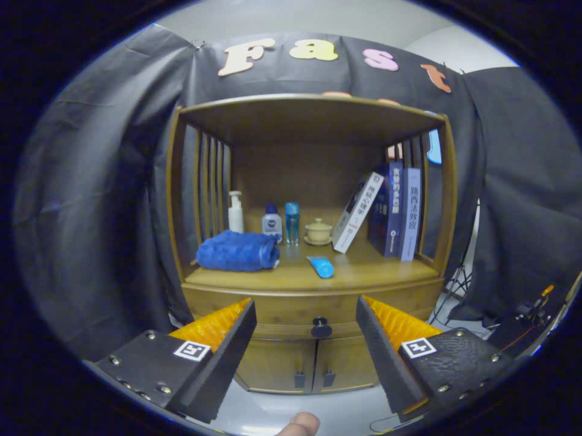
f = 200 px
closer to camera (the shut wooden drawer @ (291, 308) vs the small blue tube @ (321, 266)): shut wooden drawer
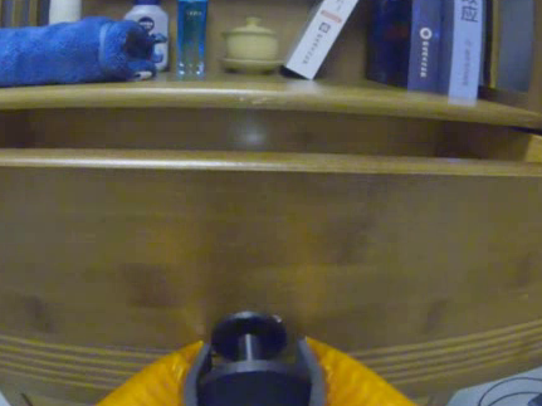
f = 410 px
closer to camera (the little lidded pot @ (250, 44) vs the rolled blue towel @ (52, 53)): rolled blue towel
